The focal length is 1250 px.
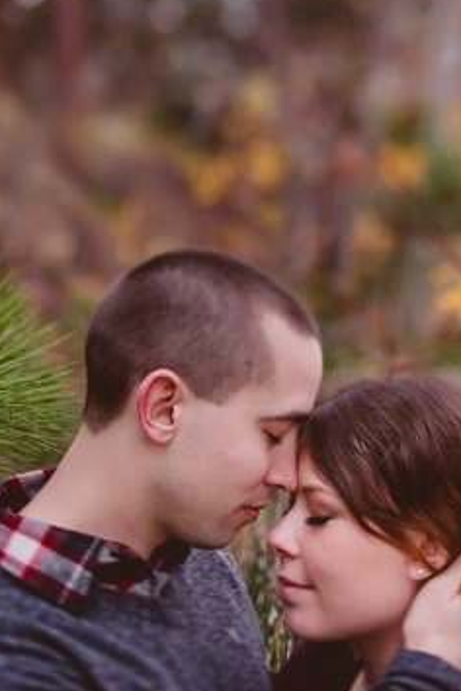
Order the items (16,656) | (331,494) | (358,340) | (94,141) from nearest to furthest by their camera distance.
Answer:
(16,656) → (331,494) → (358,340) → (94,141)

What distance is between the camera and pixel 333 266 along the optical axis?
25.0 feet

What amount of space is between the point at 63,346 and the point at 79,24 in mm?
6078

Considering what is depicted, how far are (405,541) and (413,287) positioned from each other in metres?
5.30

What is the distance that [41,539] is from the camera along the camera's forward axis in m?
1.30

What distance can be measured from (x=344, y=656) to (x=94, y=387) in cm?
47

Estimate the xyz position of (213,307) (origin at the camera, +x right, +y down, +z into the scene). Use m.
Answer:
(-0.02, -0.04, 1.44)

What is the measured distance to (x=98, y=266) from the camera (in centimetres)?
647

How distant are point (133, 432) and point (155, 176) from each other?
759 cm

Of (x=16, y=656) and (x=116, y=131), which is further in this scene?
(x=116, y=131)

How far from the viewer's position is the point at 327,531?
1405 millimetres

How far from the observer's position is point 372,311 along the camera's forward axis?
5357 millimetres

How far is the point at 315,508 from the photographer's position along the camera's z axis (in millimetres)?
1425

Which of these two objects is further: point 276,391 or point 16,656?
point 276,391

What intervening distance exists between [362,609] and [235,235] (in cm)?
756

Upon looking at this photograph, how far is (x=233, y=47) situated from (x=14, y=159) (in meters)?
3.44

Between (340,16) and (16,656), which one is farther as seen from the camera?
(340,16)

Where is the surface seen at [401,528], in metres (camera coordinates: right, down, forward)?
(0.19, 0.20, 1.40)

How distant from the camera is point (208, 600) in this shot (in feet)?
4.84

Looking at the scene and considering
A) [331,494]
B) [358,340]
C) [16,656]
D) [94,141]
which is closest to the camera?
[16,656]

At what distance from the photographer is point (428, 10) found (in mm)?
8770

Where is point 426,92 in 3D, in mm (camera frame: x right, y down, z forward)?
(1281, -1650, 8053)

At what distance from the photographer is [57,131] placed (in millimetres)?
8162
